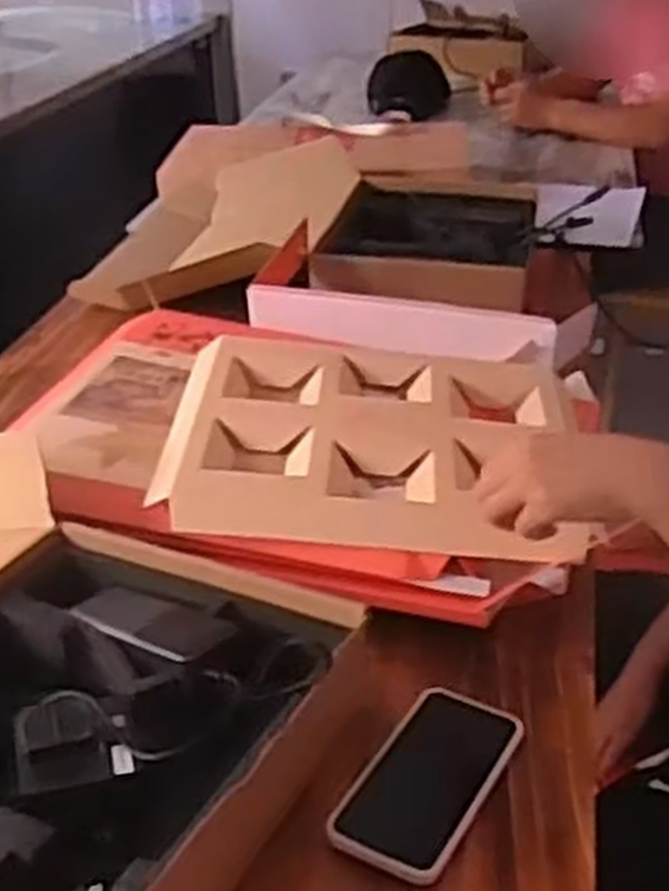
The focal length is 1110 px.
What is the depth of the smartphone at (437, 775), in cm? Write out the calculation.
Edge pixels: (475, 700), (375, 869)
Real size across the line of sight ≈ 13.0 cm
Size in the image = √((475 − 375)² + (869 − 700)²) = 196 px
Distance = focal length × real size / size in the image = 1110 × 13.0 / 196 = 73.6 cm
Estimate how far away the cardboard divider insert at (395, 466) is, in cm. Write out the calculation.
Edge pixels: (147, 492), (592, 531)
Real size across the line of sight ≈ 40.7 cm
Size in the image = √((592 − 147)² + (531 − 492)²) = 447 px
Distance = focal length × real size / size in the image = 1110 × 40.7 / 447 = 101.1 cm
